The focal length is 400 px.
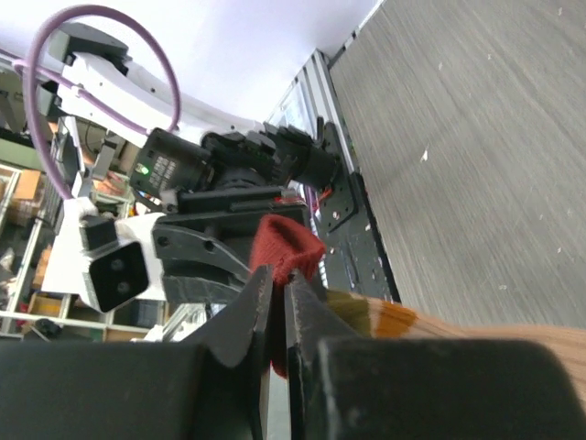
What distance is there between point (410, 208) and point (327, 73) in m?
0.390

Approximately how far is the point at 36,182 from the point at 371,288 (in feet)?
13.323

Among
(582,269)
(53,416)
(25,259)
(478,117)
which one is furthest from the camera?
(25,259)

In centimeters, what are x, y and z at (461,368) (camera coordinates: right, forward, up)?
(1.4, 3.2, -1.2)

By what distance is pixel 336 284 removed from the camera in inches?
22.27

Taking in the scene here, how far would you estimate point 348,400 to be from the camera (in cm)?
3.1

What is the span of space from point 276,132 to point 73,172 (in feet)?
1.444

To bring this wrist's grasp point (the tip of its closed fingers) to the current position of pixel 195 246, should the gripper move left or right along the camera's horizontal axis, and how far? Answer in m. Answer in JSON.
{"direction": "left", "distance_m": 0.054}

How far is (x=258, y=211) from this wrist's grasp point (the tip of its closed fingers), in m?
0.108

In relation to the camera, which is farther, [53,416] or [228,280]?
[228,280]

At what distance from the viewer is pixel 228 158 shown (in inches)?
14.68

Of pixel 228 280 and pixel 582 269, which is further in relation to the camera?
pixel 582 269

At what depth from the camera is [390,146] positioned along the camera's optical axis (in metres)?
0.550

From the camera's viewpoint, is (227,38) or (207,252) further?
(227,38)

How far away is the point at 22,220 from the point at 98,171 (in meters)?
3.336

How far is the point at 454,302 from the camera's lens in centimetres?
40.7

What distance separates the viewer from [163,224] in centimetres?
25.1

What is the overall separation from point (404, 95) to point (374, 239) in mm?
205

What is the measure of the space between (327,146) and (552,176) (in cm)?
36.6

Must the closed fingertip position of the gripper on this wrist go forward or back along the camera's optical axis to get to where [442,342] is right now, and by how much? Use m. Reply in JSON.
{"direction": "back", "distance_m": 0.115}

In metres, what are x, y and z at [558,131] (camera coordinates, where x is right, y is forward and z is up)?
(0.243, 0.363, 0.081)

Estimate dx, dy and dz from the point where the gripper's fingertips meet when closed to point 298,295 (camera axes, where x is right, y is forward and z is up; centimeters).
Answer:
(0.7, -4.1, -0.1)

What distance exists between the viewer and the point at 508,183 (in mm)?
392

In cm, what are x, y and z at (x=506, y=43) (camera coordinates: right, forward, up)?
(23.4, 43.6, 19.3)

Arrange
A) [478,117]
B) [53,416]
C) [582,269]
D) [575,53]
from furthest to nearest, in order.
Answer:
[478,117], [575,53], [582,269], [53,416]

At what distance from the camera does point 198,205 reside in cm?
26.1

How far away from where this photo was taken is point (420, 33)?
0.558 meters
